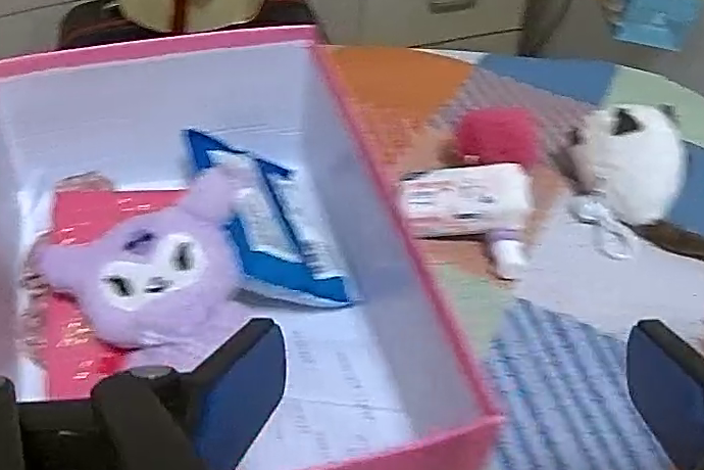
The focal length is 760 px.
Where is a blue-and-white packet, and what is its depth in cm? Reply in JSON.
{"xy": [274, 221], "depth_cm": 42.5}
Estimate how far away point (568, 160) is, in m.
0.58
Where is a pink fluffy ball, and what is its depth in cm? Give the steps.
Location: (502, 133)
Edges: (453, 132), (544, 139)
Apparent size = √((544 - 453)² + (139 - 132)²) = 91 px
Actual size ≈ 6.4 cm
Distance from the camera = focal length × actual size / apparent size = 760 × 6.4 / 91 = 53.5 cm
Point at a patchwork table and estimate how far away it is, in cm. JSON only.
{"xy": [570, 424], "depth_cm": 39.7}
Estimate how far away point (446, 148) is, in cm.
57.9
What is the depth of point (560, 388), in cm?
41.5
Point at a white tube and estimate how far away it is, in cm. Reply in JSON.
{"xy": [463, 201], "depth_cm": 48.3}
